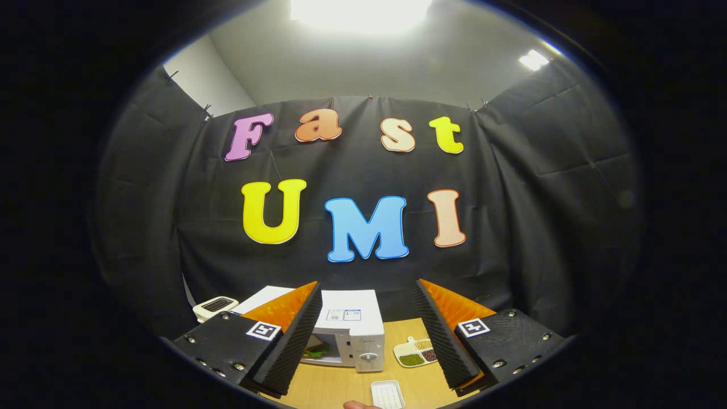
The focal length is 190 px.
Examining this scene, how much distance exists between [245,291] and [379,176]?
87.7 cm

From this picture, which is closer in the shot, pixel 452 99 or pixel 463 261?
pixel 463 261

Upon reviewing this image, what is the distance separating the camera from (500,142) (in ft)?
2.491

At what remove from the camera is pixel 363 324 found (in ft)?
1.154

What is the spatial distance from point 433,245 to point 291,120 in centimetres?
97.1

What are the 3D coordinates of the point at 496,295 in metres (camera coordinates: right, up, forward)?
(0.693, -0.520, 0.666)

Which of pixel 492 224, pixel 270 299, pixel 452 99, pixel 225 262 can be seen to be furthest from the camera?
pixel 452 99

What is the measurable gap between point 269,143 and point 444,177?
87.4 centimetres

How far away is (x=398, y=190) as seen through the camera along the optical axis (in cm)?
78.0

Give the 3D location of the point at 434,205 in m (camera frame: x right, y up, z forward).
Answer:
(0.310, 0.012, 0.781)

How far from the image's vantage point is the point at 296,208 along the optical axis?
2.341 feet

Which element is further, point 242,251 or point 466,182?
point 466,182

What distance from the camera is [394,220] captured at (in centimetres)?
75.8

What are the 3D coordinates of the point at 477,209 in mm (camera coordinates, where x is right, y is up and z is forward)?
(554, -6, 781)

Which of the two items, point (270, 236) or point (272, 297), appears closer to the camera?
point (272, 297)

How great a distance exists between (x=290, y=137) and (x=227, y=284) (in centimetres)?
87.5

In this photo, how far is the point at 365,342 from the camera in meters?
0.298

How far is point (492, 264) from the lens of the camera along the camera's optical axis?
0.704 meters

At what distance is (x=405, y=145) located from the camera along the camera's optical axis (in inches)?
32.08

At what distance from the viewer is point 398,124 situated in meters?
0.833

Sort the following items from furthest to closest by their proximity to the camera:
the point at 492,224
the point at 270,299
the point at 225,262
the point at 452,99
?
the point at 452,99 > the point at 492,224 > the point at 225,262 > the point at 270,299

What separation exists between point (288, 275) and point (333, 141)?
70.1 centimetres

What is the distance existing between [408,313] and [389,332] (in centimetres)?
15.7
